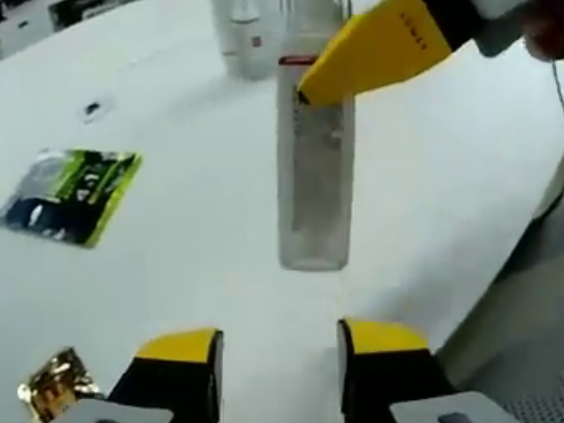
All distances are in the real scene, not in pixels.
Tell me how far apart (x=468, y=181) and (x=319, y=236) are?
0.697ft

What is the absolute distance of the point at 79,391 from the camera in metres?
0.173

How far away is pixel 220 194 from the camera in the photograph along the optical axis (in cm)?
28.2

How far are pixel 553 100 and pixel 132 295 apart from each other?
0.560 metres

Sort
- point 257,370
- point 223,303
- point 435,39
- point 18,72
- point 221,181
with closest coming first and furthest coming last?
point 435,39 < point 257,370 < point 223,303 < point 221,181 < point 18,72

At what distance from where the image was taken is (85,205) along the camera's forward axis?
0.278 meters

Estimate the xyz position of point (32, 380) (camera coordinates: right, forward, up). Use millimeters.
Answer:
(-175, 173, -129)

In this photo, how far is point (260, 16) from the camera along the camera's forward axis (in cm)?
35.7

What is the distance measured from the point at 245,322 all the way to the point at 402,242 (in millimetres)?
123

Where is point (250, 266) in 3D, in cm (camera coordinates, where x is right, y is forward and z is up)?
(-2.2, 23.5, -3.9)

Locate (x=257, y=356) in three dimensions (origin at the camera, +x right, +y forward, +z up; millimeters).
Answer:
(-15, 193, -88)

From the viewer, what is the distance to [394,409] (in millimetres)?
63

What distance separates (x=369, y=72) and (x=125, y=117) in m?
0.364

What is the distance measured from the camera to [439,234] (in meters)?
0.239

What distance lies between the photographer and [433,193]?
266mm

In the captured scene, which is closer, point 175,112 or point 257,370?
point 257,370

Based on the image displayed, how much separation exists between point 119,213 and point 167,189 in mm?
49

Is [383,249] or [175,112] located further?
[175,112]

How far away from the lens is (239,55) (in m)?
0.387

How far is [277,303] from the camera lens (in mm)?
215

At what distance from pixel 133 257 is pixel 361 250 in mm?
170

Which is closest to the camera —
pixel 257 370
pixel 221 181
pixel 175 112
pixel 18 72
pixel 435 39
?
pixel 435 39

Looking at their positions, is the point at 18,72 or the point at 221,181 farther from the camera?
the point at 18,72
